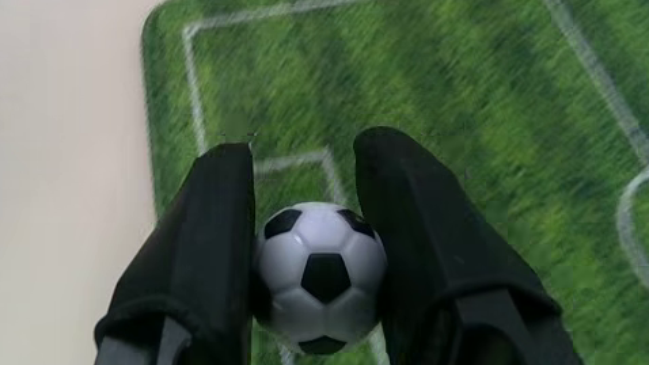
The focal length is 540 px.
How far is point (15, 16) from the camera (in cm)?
16.8
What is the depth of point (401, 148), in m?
0.086
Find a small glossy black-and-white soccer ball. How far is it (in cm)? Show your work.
Position in the image: (321, 274)
Endpoints: (314, 353), (323, 203)
Span in the image = sqrt((323 - 314)^2 + (353 - 203)^2) = 150 px
Real span ≈ 2.2 cm
Distance = focal length * real span / span in the image = 540 * 2.2 / 150 = 7.9 cm
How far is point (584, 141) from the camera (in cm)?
13.1
